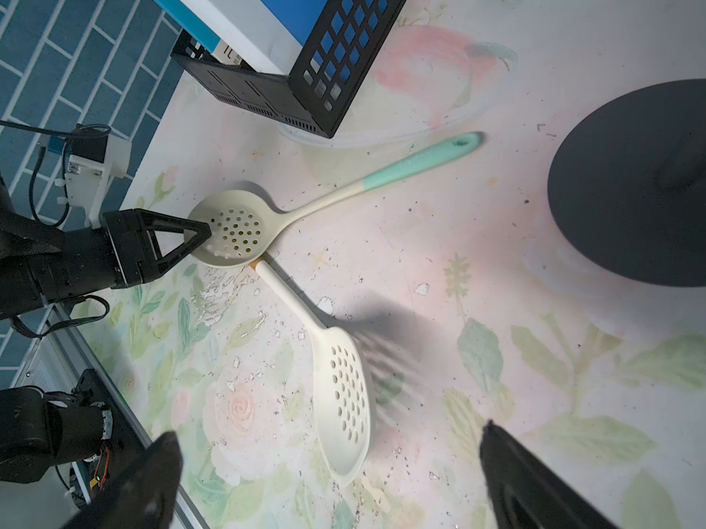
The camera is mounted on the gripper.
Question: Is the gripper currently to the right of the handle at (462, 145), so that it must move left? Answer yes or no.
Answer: No.

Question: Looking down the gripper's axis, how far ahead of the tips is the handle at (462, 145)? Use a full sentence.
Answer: The along-axis distance from the fingertips to the handle at (462, 145) works out to 0.250 meters.

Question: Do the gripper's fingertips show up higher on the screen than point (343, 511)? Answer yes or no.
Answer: Yes.

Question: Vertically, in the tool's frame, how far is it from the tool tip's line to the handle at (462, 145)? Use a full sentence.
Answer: The gripper's vertical error to the handle at (462, 145), expressed in its own frame, is 0.043 meters up.

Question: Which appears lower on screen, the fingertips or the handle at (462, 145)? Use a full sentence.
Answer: The fingertips are lower in the photo.

